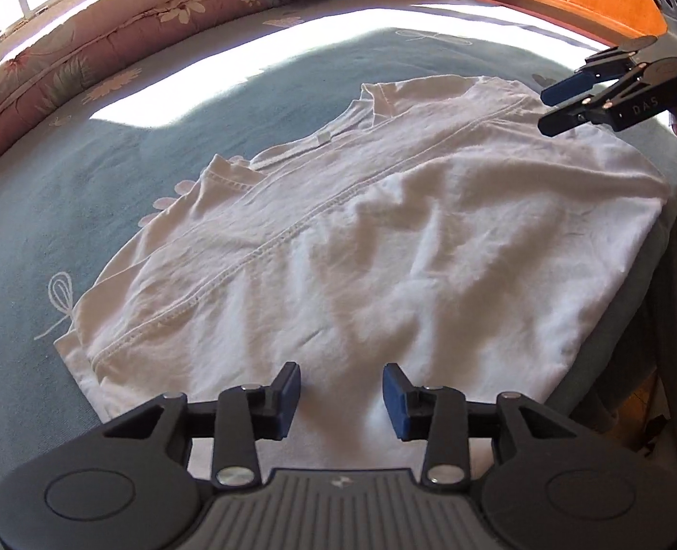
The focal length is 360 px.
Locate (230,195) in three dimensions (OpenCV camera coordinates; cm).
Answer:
(-8.6, -6.4, 27.1)

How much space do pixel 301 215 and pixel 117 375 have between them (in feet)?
0.517

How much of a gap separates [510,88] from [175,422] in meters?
0.432

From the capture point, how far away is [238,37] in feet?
1.942

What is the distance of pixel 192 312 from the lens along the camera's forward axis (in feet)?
0.669

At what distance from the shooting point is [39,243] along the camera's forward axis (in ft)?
0.933

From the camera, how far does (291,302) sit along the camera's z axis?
0.654 ft

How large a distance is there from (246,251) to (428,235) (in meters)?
0.116

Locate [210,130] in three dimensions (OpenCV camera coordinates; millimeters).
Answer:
(-141, -160, 356)

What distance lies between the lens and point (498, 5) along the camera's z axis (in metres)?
0.659

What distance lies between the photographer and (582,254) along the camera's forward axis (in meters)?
0.206

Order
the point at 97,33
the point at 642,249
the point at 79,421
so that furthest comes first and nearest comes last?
the point at 97,33
the point at 642,249
the point at 79,421

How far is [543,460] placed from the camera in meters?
0.056

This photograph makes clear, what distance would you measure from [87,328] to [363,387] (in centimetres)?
18.9

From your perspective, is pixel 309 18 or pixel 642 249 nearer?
pixel 642 249

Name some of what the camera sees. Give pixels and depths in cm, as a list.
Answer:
- white T-shirt [369, 232]: 22.2 cm

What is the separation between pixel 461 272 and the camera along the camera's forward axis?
203mm

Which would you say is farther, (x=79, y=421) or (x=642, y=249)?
(x=642, y=249)
